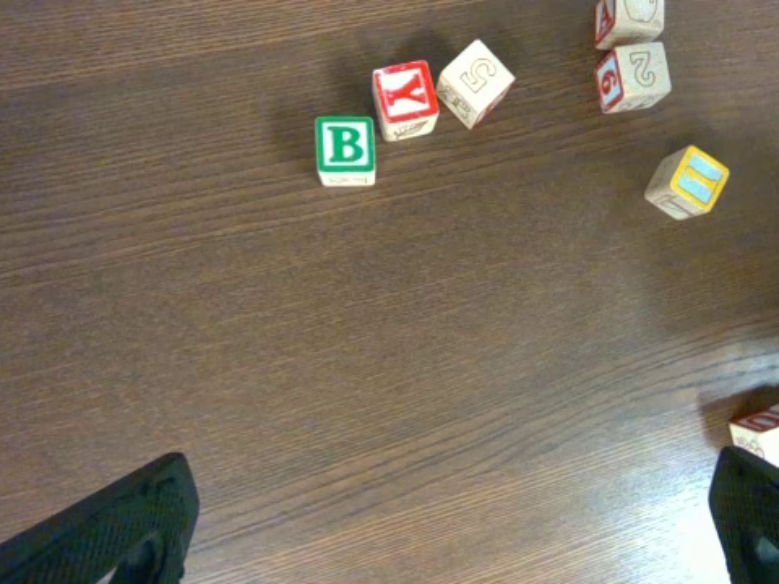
Prompt: For a two-finger grasp, how wide is the blue-faced cube at <688, 180>? Round it.
Response: Probably around 0.04 m.

